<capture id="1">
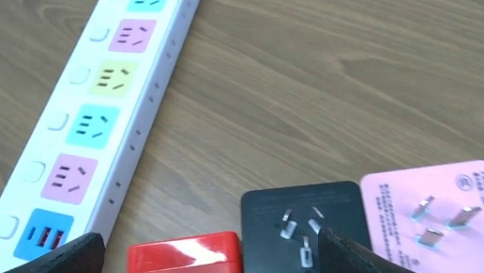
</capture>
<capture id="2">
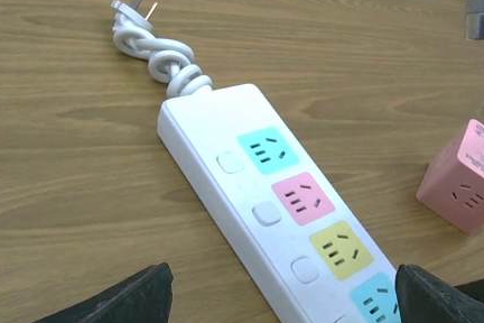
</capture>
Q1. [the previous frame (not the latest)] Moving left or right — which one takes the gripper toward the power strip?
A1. left

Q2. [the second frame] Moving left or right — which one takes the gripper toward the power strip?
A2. right

